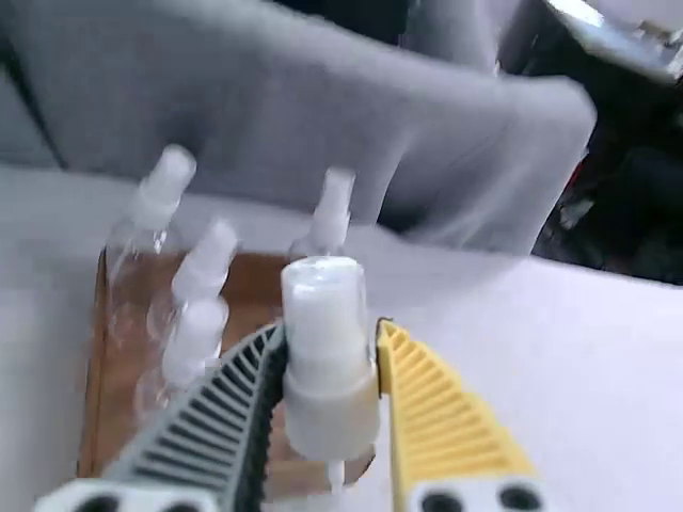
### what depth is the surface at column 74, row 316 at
roughly 377 mm

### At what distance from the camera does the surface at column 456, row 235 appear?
roughly 558 mm

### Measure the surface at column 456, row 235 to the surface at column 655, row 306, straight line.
roughly 282 mm

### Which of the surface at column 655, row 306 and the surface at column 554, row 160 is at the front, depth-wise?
the surface at column 554, row 160

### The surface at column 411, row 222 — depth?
roughly 558 mm

